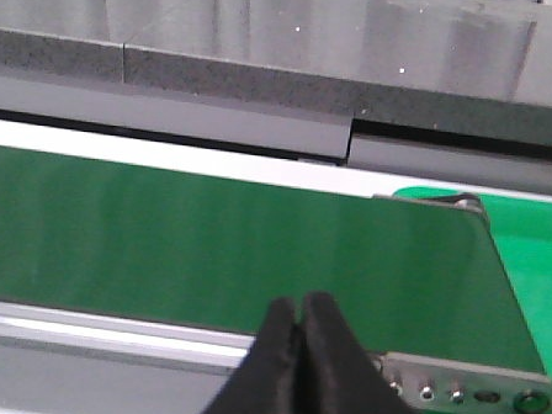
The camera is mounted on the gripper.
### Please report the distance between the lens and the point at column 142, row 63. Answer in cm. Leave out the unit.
55.8

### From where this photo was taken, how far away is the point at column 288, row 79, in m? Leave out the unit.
0.552

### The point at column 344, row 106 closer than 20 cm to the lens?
no

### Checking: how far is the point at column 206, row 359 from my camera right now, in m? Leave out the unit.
0.281

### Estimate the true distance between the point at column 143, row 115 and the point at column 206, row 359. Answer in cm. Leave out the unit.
36.9

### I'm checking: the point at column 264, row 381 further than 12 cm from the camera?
no

